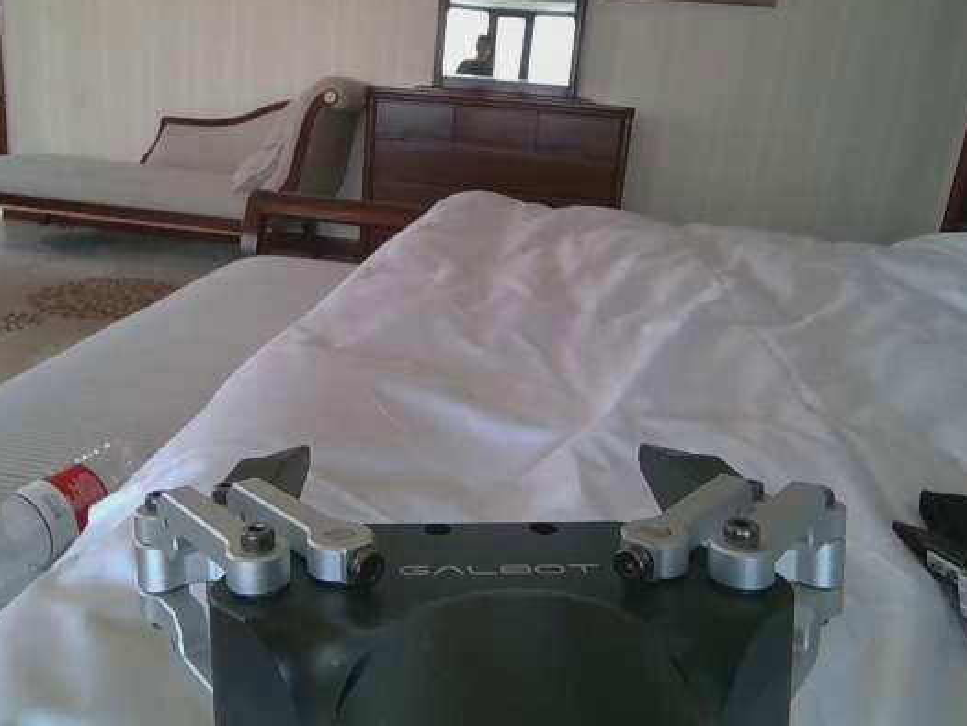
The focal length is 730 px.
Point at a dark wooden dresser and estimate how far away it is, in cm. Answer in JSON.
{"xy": [436, 142], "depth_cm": 317.8}
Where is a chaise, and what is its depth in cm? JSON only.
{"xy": [203, 166], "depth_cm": 366.1}
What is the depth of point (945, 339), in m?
0.85
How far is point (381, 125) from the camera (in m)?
3.19
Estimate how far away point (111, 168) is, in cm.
346.2
